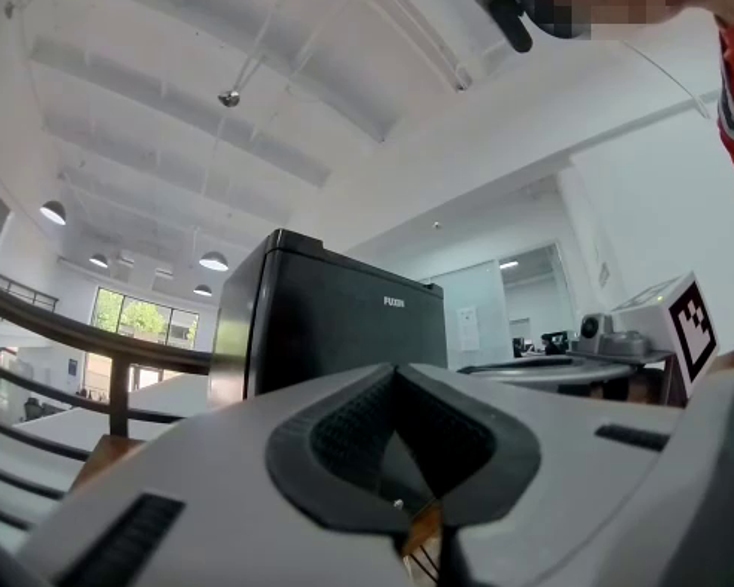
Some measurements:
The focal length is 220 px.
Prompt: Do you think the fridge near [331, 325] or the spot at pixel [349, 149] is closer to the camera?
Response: The fridge near [331, 325]

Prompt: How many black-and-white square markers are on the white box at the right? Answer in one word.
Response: One

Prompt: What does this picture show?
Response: A wide-angle view from a gripper looks up at a black mini fridge in a bright white room with ceiling beams, hanging lamps, a railing on the left and part of a person at the top right.

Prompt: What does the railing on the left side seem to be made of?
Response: Dark painted metal

